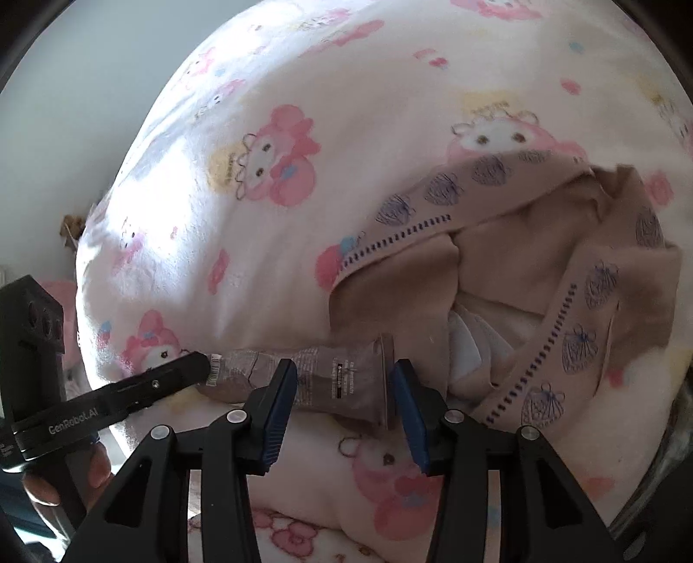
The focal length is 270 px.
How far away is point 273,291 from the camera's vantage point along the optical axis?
0.161 metres

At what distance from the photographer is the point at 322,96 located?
0.172 m

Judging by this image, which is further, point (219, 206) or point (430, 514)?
point (219, 206)

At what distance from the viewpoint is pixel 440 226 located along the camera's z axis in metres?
0.118

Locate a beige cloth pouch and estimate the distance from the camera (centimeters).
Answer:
[520, 268], 10.0 centimeters

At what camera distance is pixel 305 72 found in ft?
0.614

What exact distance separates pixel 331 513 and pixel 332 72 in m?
0.315

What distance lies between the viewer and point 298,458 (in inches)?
4.72

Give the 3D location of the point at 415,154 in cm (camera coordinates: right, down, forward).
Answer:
(4.4, -8.4, 14.0)

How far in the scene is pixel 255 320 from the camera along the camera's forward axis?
0.536 ft

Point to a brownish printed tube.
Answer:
(342,381)

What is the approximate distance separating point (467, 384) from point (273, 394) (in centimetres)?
7.8

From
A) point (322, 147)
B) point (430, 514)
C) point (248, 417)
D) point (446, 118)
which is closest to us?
point (248, 417)

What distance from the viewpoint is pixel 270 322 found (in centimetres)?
15.8

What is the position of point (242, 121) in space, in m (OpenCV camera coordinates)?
(-0.096, -0.164, 0.202)

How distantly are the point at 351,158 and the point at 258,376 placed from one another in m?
0.142

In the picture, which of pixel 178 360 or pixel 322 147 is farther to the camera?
pixel 322 147

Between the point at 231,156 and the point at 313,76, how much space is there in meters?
0.106

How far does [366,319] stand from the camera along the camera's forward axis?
5.10 inches
